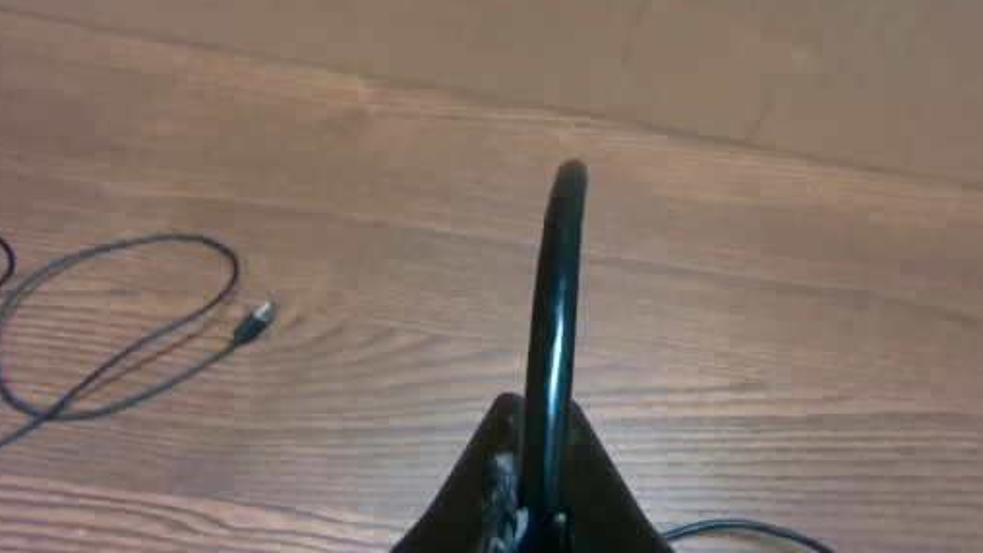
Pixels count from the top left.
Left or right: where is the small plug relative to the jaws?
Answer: left
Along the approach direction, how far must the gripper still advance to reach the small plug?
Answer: about 26.3cm
